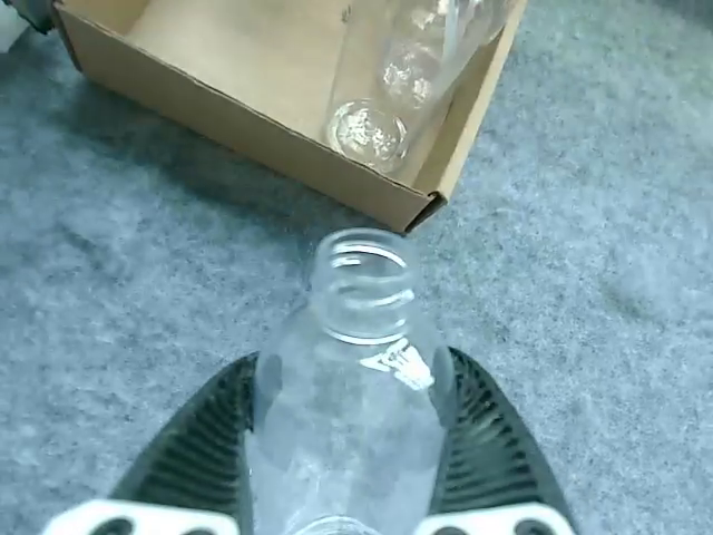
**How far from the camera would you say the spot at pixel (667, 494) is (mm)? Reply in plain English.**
The camera sees the spot at pixel (667, 494) at a depth of 215 millimetres.

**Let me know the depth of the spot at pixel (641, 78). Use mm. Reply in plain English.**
The distance between the lens and the spot at pixel (641, 78) is 283 millimetres.

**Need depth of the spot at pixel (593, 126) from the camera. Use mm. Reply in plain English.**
The camera is separated from the spot at pixel (593, 126) by 263 millimetres.

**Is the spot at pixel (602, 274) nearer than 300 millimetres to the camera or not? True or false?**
true

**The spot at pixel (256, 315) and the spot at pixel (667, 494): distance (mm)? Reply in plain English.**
The distance separating the spot at pixel (256, 315) and the spot at pixel (667, 494) is roughly 189 millimetres.

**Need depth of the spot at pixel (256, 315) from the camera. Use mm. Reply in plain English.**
The distance from the camera to the spot at pixel (256, 315) is 195 millimetres.

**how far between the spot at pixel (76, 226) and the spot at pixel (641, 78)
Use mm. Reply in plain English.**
Measured point to point, the spot at pixel (76, 226) and the spot at pixel (641, 78) are 293 millimetres apart.

